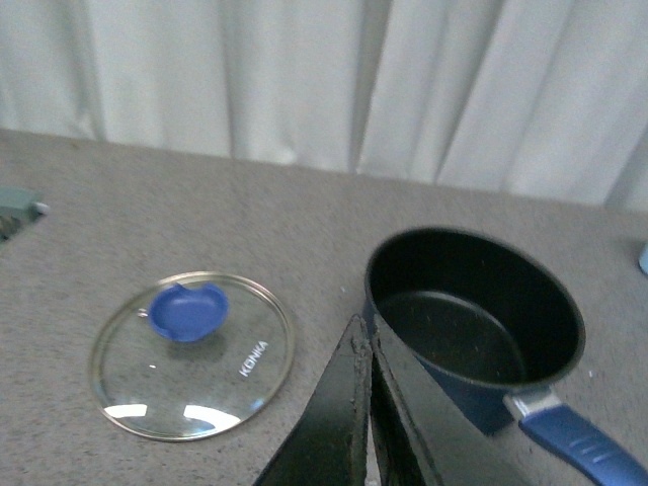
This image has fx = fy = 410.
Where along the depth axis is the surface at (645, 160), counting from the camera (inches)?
23.5 in
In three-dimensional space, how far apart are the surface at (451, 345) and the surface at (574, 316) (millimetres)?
109 mm
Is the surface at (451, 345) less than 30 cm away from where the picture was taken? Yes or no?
No
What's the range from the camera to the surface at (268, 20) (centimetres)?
51.4 cm
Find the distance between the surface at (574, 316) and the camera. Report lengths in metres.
0.316 m
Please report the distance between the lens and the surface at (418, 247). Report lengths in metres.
0.388 m
